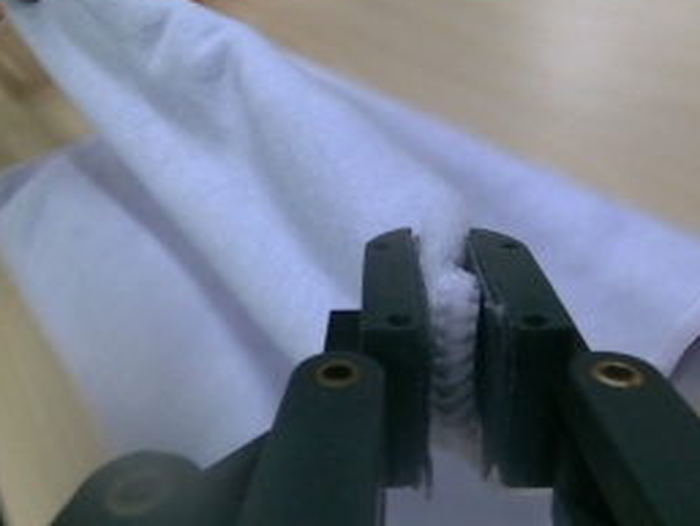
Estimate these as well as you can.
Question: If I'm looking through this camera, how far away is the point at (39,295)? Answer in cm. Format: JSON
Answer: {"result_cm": 31.1}

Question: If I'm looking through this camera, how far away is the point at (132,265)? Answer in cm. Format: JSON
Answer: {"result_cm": 30.2}

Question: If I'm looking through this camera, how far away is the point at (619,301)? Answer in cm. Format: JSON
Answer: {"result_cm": 21.3}

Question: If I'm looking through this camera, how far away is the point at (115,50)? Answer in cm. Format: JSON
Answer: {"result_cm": 24.3}

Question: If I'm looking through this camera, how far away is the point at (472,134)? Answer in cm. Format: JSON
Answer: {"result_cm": 29.5}

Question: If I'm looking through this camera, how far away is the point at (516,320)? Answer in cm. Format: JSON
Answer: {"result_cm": 7.6}

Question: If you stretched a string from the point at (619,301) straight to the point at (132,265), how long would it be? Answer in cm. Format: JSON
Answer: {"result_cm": 22.6}

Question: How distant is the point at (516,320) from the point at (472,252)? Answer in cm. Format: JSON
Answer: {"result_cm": 2.6}

